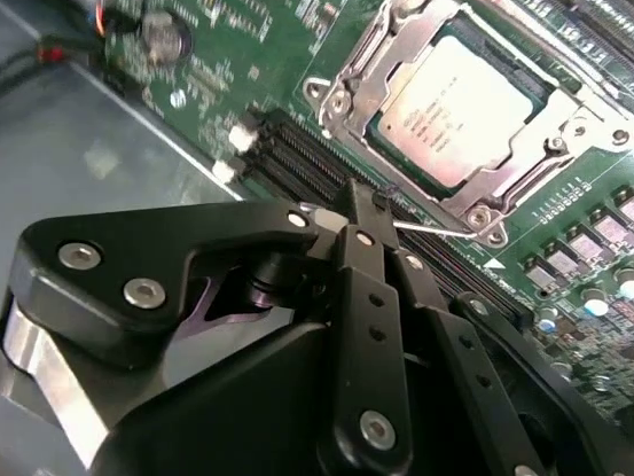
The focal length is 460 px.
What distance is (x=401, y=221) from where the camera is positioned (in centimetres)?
19.4

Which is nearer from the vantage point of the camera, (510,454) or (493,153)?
(510,454)

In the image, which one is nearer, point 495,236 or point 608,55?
point 608,55

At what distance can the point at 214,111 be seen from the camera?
0.207 metres

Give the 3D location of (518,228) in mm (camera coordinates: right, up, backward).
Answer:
(79, 4, -176)

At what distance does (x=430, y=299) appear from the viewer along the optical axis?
0.111 m

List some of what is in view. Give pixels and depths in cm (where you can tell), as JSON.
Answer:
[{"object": "cover", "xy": [360, 73], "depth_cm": 16.4}, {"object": "thin wire lever", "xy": [435, 229]}, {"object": "chip", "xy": [452, 115], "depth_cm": 15.7}]

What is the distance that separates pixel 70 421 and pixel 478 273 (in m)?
0.166

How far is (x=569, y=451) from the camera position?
0.281ft

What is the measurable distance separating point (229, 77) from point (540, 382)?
164 mm

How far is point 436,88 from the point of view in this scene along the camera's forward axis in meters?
0.154

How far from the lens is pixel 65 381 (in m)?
0.067

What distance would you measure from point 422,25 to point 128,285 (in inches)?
4.91

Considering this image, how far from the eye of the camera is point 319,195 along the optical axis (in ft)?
0.668

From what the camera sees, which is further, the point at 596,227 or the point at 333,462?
the point at 596,227

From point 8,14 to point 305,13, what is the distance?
153 mm

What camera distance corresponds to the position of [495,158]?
0.522ft

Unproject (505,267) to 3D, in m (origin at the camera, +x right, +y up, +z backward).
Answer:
(0.078, -0.012, -0.187)
